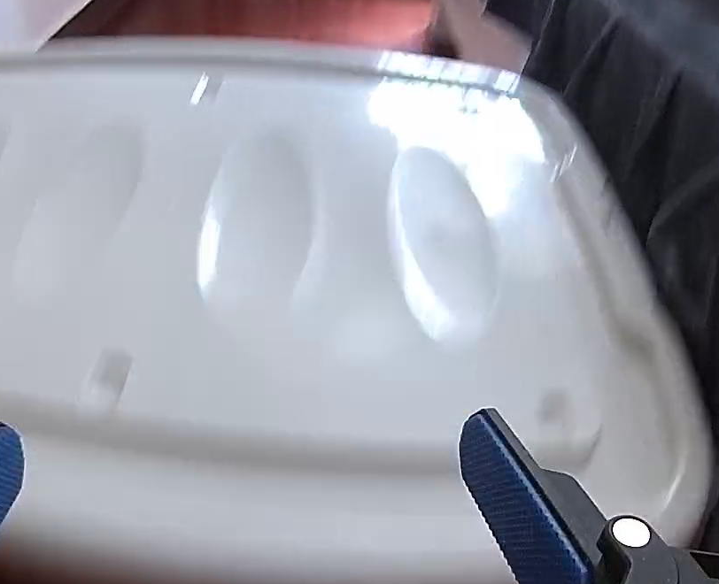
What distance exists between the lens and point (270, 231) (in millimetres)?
331

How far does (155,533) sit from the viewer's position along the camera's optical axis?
20.0 centimetres

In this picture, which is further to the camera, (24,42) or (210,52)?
(24,42)

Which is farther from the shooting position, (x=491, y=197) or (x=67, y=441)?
(x=491, y=197)

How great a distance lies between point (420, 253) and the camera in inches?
13.32

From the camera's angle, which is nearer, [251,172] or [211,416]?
[211,416]

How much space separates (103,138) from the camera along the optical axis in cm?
37.1

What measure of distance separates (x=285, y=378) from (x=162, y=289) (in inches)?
3.49

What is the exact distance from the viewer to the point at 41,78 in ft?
1.378

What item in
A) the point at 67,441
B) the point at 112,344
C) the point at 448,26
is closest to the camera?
the point at 67,441

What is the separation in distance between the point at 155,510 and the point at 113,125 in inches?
12.07

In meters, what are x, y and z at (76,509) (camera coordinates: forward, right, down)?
(0.198, -0.117, 0.096)

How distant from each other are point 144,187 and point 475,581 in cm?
30.9

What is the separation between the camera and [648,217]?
1.227 feet

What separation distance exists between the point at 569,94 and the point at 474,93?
0.344 feet

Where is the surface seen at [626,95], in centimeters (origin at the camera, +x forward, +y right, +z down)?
(40.7, 23.8, -16.1)

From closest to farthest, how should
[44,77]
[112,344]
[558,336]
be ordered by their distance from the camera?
[112,344]
[558,336]
[44,77]

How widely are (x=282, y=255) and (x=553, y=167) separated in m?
0.249

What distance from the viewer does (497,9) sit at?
711mm

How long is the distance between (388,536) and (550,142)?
0.364m

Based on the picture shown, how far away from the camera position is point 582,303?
1.084ft

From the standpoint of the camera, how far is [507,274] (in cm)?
33.8

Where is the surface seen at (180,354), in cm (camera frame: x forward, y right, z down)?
(26.4, -9.0, 3.2)
